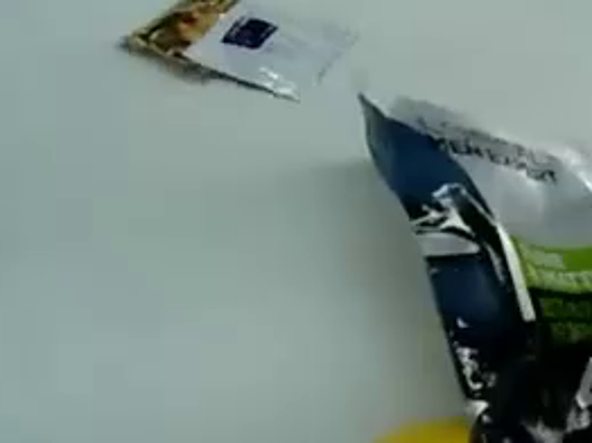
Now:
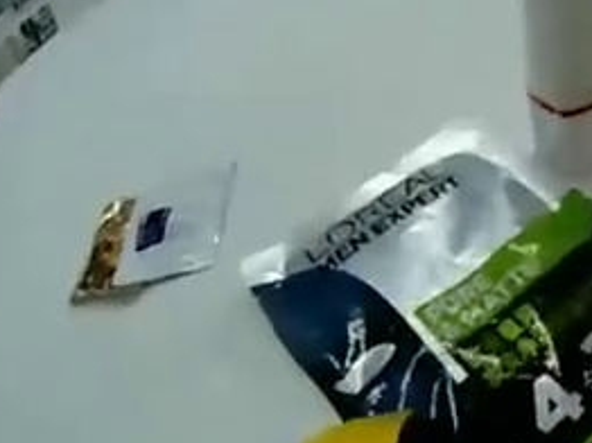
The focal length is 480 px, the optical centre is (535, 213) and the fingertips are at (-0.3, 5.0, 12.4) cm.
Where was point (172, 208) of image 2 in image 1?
[278, 29]
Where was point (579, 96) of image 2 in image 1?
out of view
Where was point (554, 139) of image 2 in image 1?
out of view
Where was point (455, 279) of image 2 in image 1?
[540, 242]
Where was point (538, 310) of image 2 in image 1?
out of view
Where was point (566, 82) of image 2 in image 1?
out of view
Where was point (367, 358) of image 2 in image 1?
[453, 237]
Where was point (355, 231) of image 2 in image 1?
[468, 142]
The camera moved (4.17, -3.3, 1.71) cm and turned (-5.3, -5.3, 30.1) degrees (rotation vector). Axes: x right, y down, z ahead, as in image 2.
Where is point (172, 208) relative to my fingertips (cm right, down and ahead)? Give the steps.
In image 1: (278, 29)
Lens distortion: too large to triangulate
Depth ≈ 18.8 cm
Right of the camera ≈ -18.0 cm
Down from the camera ≈ -0.2 cm
From the fingertips = (right, down, depth) - fingertips = (-18.0, -0.2, 18.8) - (-0.3, 5.0, 12.4) = (-17.7, -5.2, 6.4) cm
Would the fingertips close on that exact spot? no
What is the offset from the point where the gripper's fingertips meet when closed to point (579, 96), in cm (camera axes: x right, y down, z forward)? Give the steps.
In image 1: out of view, so can't triangulate
Depth ≈ 15.8 cm
Right of the camera = (x - centre x) * depth / focal length = (579 - 535) * 15.8 / 480 = 1.4 cm
Down from the camera = (y - centre y) * depth / focal length = (96 - 213) * 15.8 / 480 = -3.9 cm
From the fingertips = (right, down, depth) - fingertips = (1.4, -3.9, 15.8) - (-0.3, 5.0, 12.4) = (1.7, -8.9, 3.4) cm
Would the fingertips close on that exact spot? no
